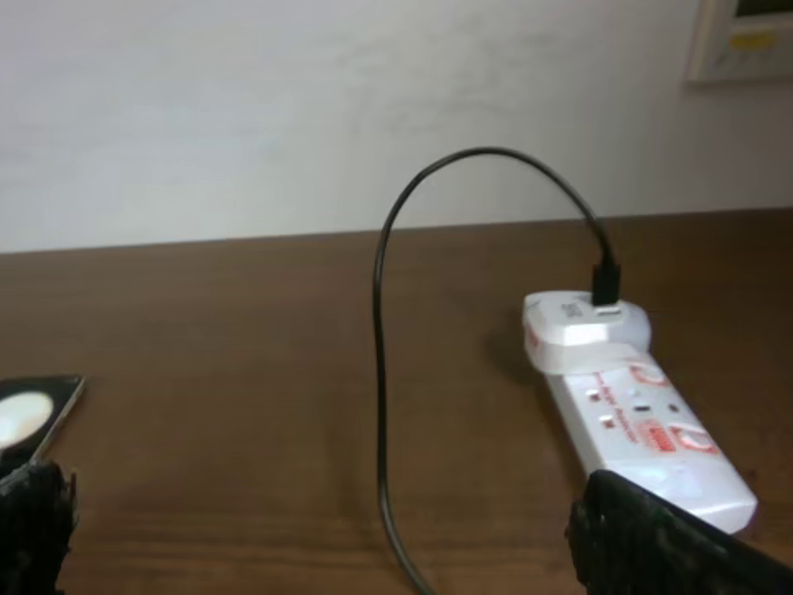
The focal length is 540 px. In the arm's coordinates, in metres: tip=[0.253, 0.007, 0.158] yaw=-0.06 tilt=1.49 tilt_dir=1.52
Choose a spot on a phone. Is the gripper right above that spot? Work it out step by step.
Phone: at (4, 435)
Going straight down, the gripper lands: below the picture
Gap right in the picture ~ -0.238 m
Gap up in the picture ~ 0.203 m
Picture right, in the arm's axes = (cos(yaw), sin(yaw)) = (cos(-0.06), sin(-0.06)) = (0.998, -0.060)
Picture up, in the arm's axes = (-sin(yaw), cos(yaw)) = (0.060, 0.998)
Move = gap right * picture right + gap up * picture up = -0.238 * (0.998, -0.060) + 0.203 * (0.060, 0.998) = (-0.225, 0.217) m
New position = tip + move = (0.253, 0.007) + (-0.225, 0.217) = (0.028, 0.224) m
Length of the move = sqrt((-0.225)**2 + 0.217**2) = 0.313 m
Lined up (within 0.02 m)? 0.313 >= 0.02, so no
